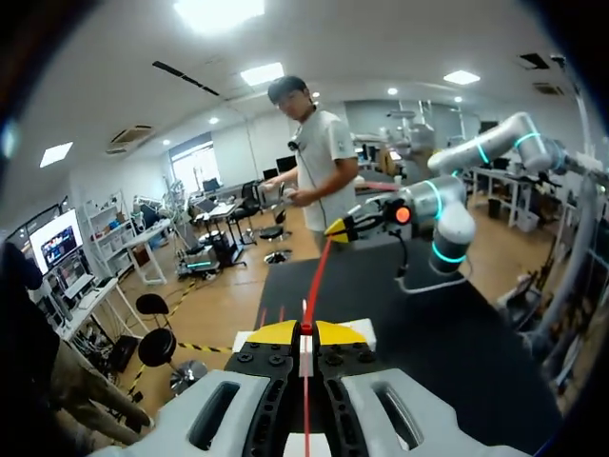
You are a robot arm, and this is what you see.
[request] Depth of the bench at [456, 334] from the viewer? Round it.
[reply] 14 inches
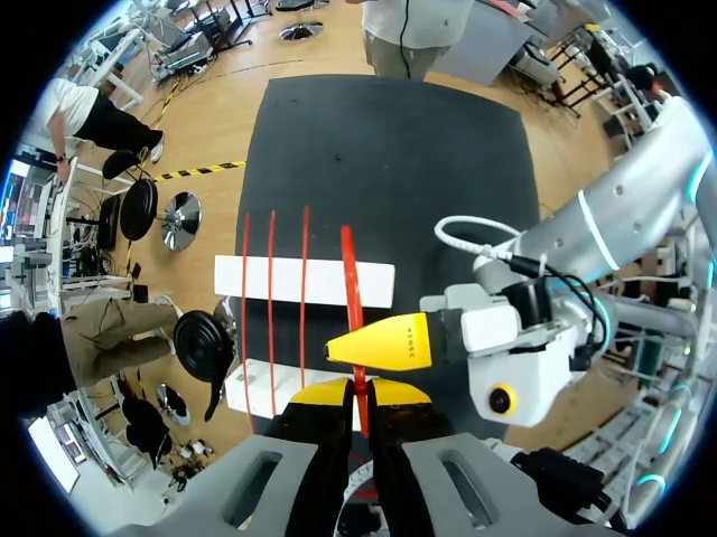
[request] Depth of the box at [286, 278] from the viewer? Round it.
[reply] 13 inches
